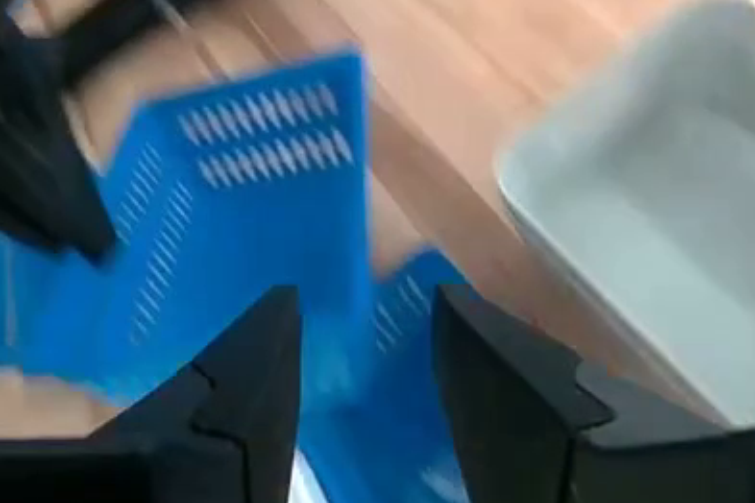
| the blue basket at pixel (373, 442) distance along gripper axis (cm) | 18.0 |
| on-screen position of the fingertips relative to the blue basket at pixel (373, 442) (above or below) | above |
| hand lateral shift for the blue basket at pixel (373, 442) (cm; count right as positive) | +2.6 |
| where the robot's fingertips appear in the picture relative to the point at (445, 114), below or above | below |
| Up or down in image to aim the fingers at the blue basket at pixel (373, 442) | down |
